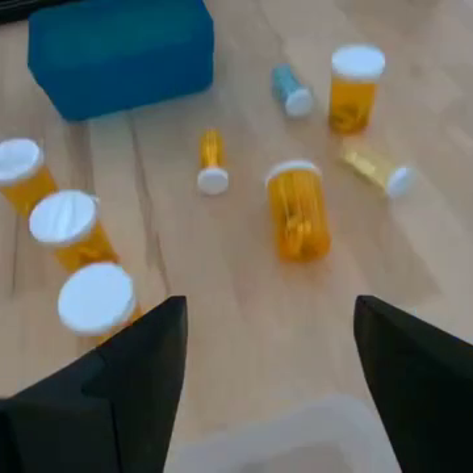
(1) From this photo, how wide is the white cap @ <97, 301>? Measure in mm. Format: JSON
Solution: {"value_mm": 45}
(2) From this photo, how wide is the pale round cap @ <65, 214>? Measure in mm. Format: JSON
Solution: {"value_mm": 46}
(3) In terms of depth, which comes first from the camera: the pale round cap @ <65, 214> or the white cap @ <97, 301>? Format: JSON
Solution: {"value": "white cap"}
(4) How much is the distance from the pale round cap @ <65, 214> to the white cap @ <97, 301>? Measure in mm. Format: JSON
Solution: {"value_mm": 75}
